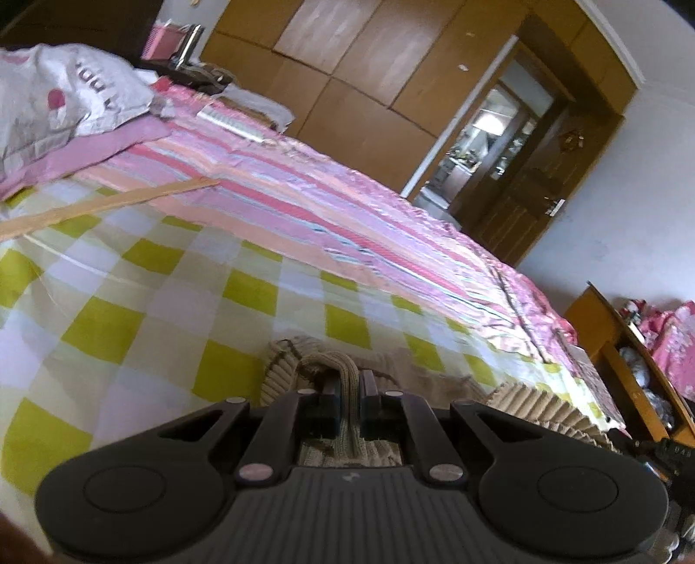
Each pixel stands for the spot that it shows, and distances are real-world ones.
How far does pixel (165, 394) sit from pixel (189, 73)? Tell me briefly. Just about 1.2 m.
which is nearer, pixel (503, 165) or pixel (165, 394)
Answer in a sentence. I'd say pixel (165, 394).
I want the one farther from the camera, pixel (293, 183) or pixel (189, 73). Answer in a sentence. I'd go with pixel (189, 73).
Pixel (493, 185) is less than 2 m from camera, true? no
